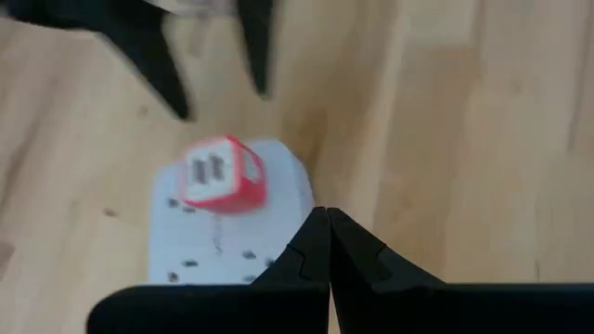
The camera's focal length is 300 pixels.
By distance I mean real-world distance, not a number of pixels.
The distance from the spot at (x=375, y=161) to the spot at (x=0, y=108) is 426 mm.
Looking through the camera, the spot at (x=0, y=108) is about 345 mm away.
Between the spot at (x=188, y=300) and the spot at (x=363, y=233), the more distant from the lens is the spot at (x=363, y=233).
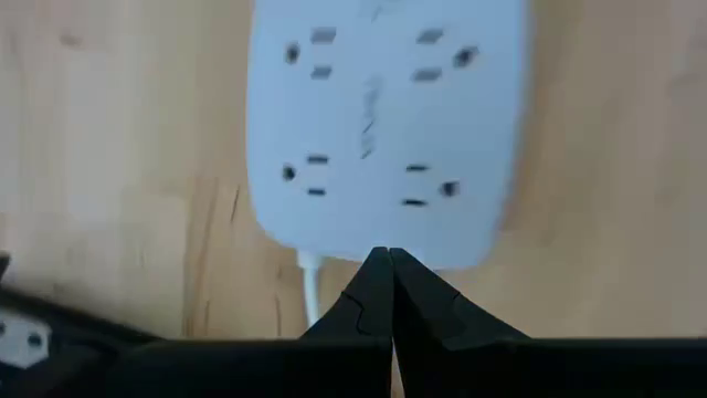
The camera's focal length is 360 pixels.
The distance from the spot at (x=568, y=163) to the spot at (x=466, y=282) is 81 mm.
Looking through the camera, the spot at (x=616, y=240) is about 179 mm away.
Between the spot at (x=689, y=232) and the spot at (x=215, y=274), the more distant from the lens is the spot at (x=215, y=274).
